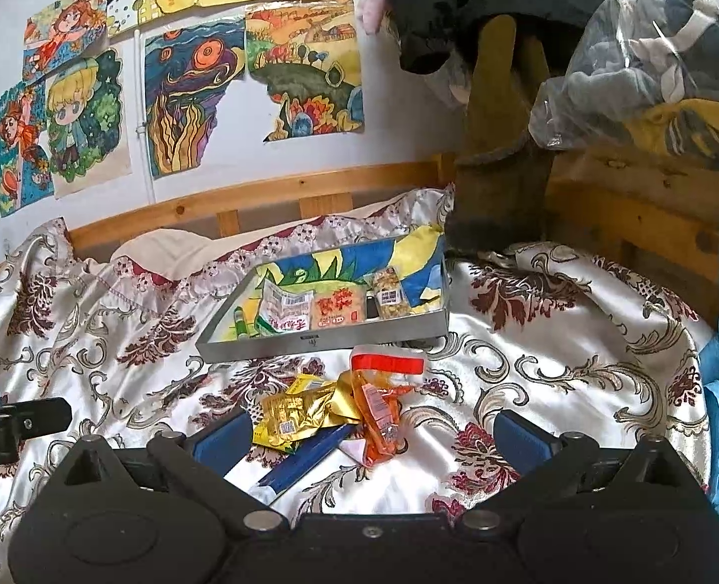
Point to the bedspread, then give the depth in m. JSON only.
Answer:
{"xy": [543, 339], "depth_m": 0.368}

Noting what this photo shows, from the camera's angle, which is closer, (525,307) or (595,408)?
(595,408)

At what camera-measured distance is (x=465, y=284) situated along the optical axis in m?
0.481

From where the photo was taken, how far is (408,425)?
0.324 m

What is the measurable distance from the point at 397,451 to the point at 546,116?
0.361 meters

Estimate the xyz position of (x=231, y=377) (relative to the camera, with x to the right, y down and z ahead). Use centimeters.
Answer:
(-16.5, 10.7, 44.9)

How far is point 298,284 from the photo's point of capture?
653 millimetres

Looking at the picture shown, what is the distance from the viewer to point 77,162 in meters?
0.717

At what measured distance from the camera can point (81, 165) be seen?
72.3 cm

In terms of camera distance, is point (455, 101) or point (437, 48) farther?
point (455, 101)

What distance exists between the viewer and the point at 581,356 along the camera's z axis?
0.327 m

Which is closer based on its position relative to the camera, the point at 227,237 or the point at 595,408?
the point at 595,408

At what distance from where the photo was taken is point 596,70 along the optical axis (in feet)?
0.793

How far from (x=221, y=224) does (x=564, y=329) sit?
720 millimetres

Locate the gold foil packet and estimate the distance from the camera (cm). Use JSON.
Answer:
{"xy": [299, 413], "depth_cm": 33.9}

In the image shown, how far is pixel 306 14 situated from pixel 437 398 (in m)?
0.875

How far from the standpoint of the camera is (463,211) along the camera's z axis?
48.5 cm

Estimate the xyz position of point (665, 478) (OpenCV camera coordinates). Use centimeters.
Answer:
(7.2, 4.2, 5.7)

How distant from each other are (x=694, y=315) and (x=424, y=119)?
0.767 m
